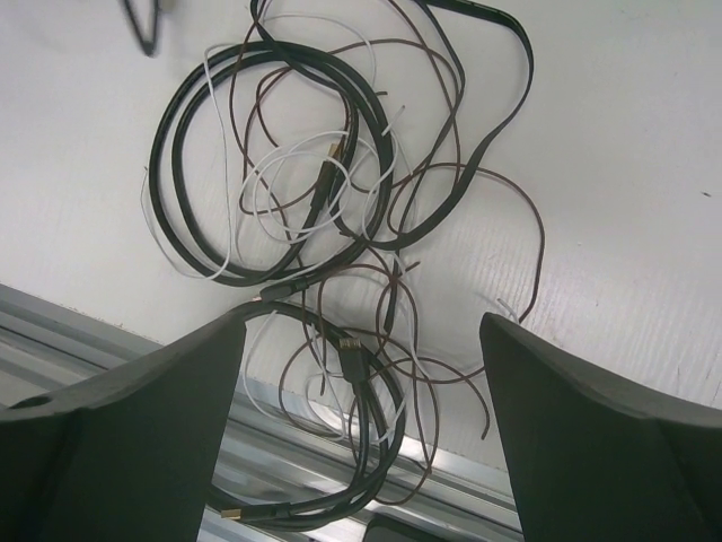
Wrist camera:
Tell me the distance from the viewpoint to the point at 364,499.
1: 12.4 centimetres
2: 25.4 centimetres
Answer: 2
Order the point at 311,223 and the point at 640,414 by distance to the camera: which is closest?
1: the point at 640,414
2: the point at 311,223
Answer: 1
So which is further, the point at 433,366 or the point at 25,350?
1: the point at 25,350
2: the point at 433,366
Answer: 1
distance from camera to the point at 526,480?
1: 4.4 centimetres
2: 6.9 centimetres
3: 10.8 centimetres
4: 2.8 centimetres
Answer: 3
